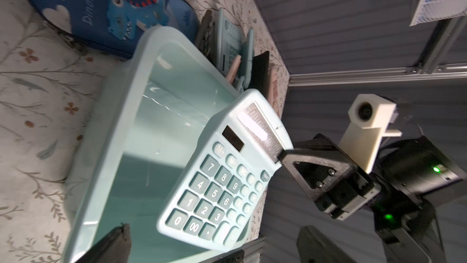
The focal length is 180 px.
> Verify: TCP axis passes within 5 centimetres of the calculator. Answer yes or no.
Yes.
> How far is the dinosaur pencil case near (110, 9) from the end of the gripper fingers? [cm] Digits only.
25.5
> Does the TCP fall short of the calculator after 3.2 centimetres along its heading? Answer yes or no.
Yes.
